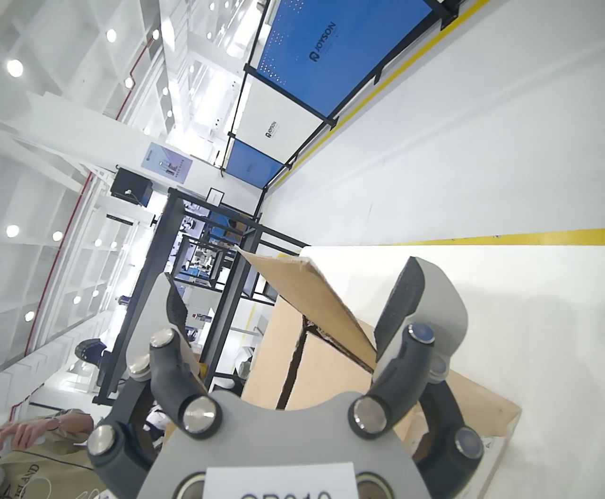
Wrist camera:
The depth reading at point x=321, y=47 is 1.92 meters.
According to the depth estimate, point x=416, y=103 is 1.48 meters from the camera.
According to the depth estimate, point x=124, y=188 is 3.85 meters from the camera.
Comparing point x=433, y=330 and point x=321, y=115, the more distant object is point x=321, y=115.
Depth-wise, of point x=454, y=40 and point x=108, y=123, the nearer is point x=454, y=40.
